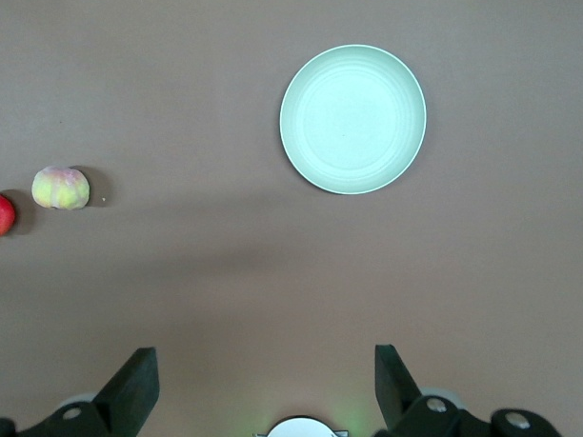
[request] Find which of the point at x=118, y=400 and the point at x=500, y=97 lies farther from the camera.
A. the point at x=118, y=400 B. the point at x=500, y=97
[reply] B
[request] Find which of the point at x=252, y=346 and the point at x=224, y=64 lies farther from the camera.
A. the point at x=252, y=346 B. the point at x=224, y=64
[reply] A
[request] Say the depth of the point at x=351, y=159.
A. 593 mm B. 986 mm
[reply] A
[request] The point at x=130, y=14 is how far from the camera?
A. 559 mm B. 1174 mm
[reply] A
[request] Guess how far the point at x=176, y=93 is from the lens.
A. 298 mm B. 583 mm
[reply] B
